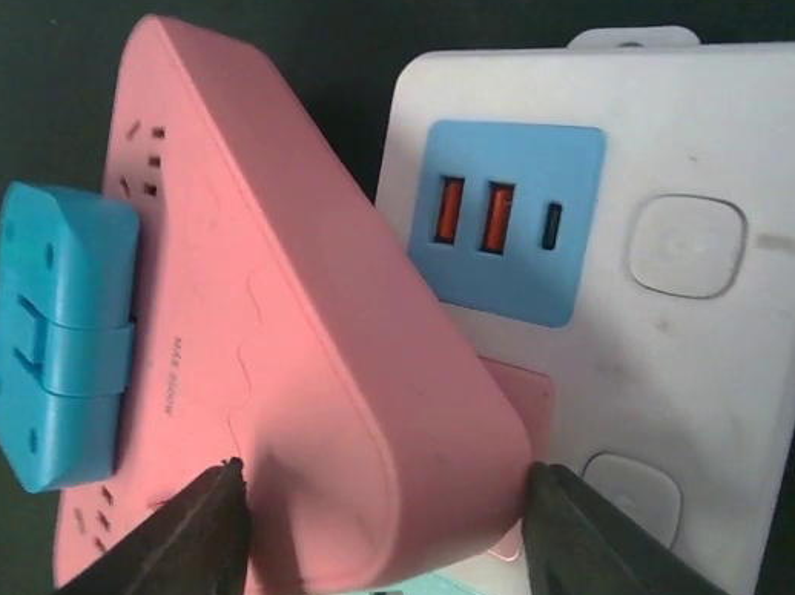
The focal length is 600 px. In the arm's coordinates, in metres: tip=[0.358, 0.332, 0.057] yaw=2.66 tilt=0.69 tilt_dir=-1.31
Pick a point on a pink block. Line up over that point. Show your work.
Pink block: at (296, 353)
Where the gripper would land: (389, 496)
Error right in the image: about -0.007 m
Error up in the image: about 0.024 m
Image right, in the arm's axes = (cos(yaw), sin(yaw)) = (cos(2.66), sin(2.66)) = (-0.886, 0.463)
Image up, in the arm's axes = (-sin(yaw), cos(yaw)) = (-0.463, -0.886)
Move = error right * image right + error up * image up = -0.007 * (-0.886, 0.463) + 0.024 * (-0.463, -0.886) = (-0.005, -0.025) m
Target = tip + move = (0.358, 0.332) + (-0.005, -0.025) = (0.353, 0.307) m
Length of the move = sqrt((-0.005)^2 + (-0.025)^2) = 0.025 m
Lined up to begin with (within 0.02 m)? 0.025 >= 0.02, so no
